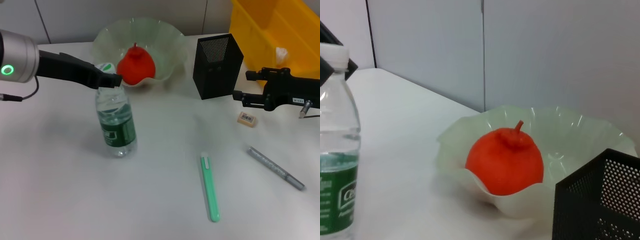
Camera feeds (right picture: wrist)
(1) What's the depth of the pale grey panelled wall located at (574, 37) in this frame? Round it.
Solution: ~47 cm
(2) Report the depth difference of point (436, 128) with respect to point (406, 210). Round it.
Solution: ~19 cm
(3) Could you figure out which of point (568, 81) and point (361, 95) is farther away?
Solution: point (361, 95)
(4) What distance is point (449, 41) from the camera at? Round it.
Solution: ~68 cm
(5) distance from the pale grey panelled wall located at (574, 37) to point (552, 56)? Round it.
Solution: ~5 cm
